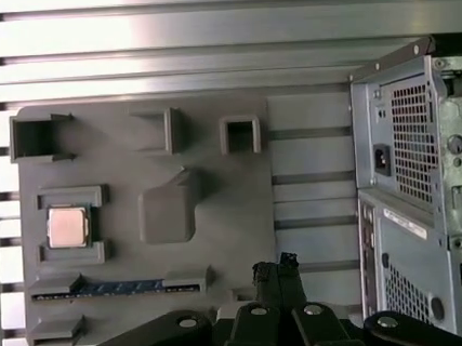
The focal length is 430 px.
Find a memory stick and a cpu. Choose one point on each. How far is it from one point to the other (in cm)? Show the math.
Memory stick: pixel (117, 287), depth ≈ 35.7 cm
Cpu: pixel (66, 226), depth ≈ 35.5 cm
Difference in the image plane ≈ 6.6 cm
Depth difference = 35.7 - 35.5 = 0.2 cm
Straight-line distance = √(difference in the image plane² + depth difference²) = √(6.6² + 0.2²) = 6.6 cm
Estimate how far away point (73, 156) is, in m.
0.371
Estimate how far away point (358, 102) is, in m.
0.378
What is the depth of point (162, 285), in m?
0.347
